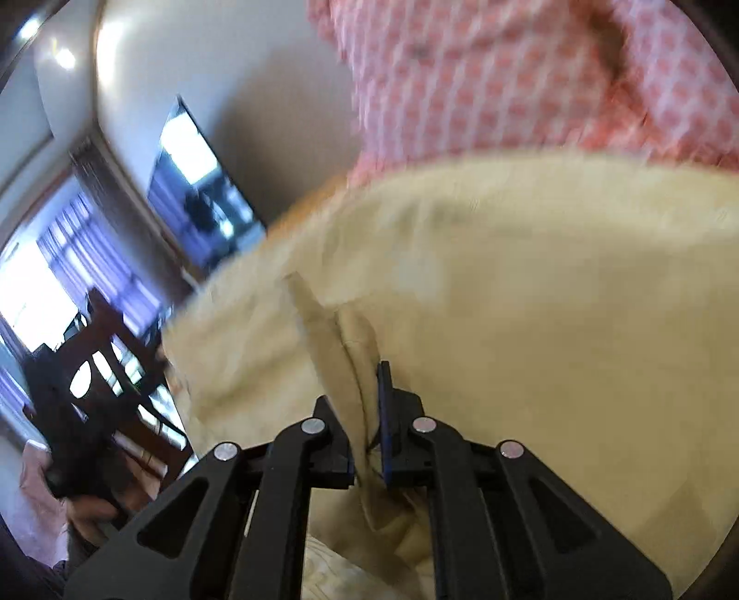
Input: Looking at this photo, what's the depth of the surface at 453,330?
Output: approx. 14.9 cm
Input: which one is more distant the surface at 319,94 or the surface at 536,344
Output: the surface at 319,94
Input: How far into the scene is the surface at 445,250, counting from the camera?
Output: approx. 20.2 cm
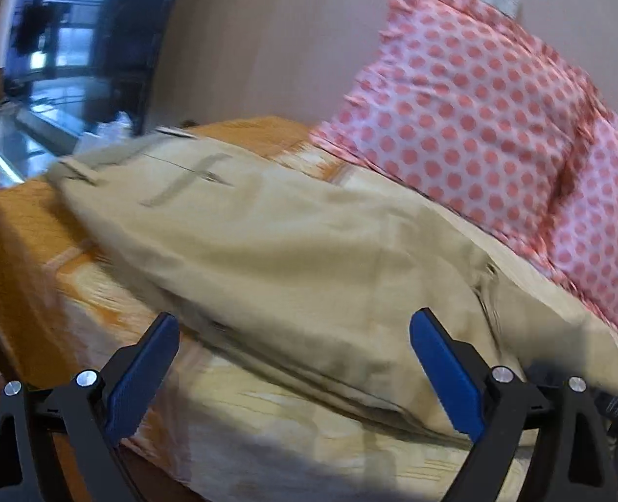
Input: Looking at this photo, what's the depth of the yellow patterned cover seen at 297,430?
Output: approx. 12.4 cm
Input: which one is more distant the surface at 346,61 or the surface at 307,304
Output: the surface at 346,61
Input: How far into the scene is the surface at 417,475, counting from the camera?
Output: approx. 11.7 cm
